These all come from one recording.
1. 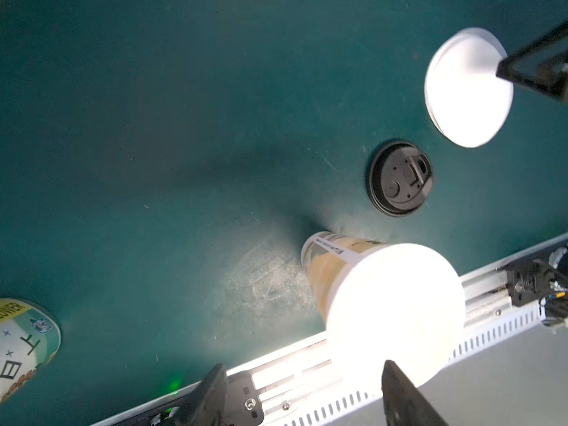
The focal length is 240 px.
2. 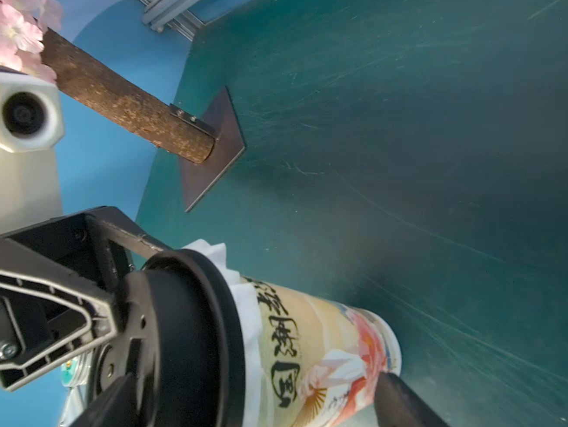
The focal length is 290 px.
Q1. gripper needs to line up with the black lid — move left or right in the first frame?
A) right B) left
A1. A) right

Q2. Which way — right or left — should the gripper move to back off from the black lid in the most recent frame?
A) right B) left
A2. A) right

